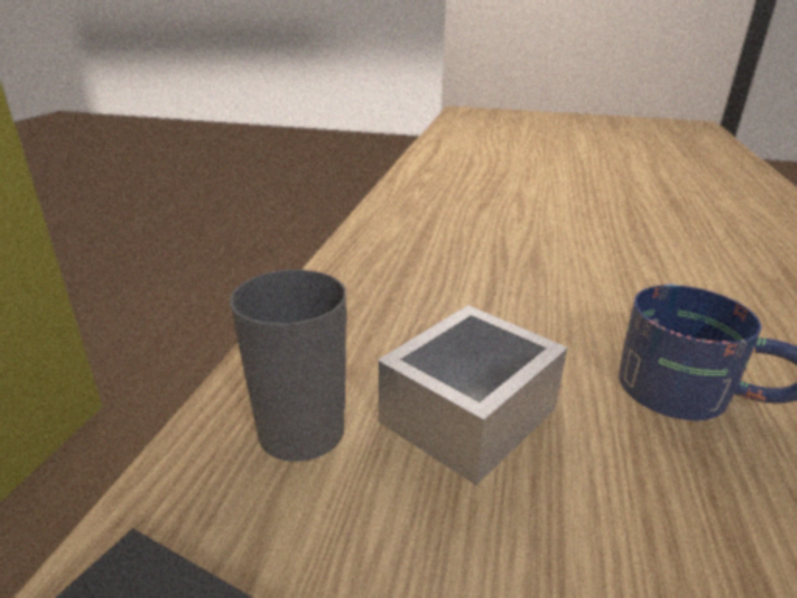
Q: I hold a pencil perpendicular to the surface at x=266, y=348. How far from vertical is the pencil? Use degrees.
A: 88°
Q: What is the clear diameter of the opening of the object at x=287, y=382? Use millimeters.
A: 57 millimetres
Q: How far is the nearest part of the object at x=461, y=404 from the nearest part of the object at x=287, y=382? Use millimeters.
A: 18 millimetres
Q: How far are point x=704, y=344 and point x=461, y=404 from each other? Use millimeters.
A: 149 millimetres
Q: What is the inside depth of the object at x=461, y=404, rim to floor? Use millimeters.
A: 38 millimetres
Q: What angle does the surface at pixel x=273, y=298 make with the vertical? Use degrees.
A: 2°
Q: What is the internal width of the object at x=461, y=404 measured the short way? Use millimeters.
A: 56 millimetres
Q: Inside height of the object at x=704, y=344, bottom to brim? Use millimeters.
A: 57 millimetres
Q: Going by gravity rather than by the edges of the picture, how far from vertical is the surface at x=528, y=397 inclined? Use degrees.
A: 0°
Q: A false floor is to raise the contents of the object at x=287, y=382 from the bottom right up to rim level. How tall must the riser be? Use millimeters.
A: 91 millimetres
